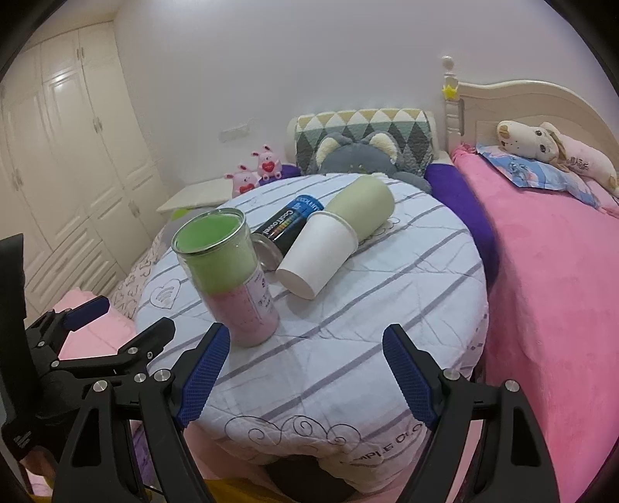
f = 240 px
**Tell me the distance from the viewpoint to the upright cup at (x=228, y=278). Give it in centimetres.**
It's roughly 18.8 centimetres from the lens.

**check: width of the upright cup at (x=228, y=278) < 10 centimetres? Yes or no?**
yes

